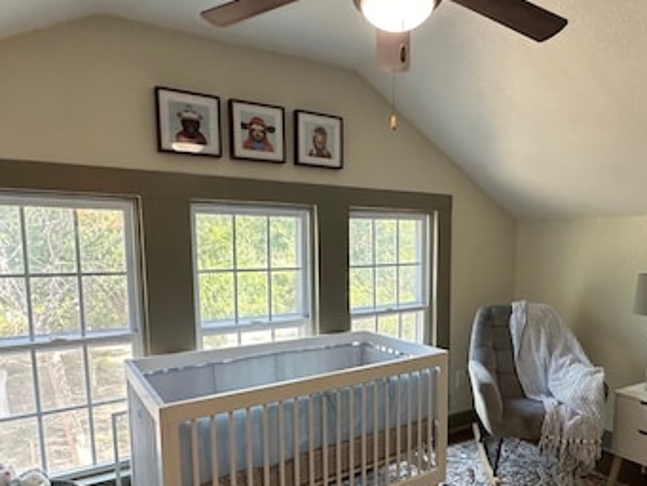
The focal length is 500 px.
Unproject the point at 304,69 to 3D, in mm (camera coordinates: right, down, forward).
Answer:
(-76, -936, 2951)

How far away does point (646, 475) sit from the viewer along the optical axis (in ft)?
8.58

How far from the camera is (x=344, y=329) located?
120 inches

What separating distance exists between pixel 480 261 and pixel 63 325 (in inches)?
105

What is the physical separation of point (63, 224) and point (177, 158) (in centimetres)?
59

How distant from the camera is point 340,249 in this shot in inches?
119

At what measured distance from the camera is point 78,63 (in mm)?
2440

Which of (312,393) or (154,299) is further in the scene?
(154,299)

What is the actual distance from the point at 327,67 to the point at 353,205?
791 mm

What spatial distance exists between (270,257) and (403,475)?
4.56 ft

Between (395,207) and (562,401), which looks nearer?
(562,401)

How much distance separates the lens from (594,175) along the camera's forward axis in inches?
110

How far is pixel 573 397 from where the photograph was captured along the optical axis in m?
2.55

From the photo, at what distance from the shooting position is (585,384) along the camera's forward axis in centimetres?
257

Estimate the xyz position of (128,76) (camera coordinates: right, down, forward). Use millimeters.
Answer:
(-862, -729, 2526)

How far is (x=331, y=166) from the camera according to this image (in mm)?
2987

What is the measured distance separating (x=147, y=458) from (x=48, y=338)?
76 cm

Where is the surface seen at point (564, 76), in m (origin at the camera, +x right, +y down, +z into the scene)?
(1.11, -0.74, 2.26)

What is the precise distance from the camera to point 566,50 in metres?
2.12

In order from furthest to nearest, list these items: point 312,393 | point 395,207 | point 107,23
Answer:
point 395,207, point 107,23, point 312,393

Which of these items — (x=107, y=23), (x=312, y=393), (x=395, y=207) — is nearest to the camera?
(x=312, y=393)

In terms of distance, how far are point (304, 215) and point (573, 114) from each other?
154cm
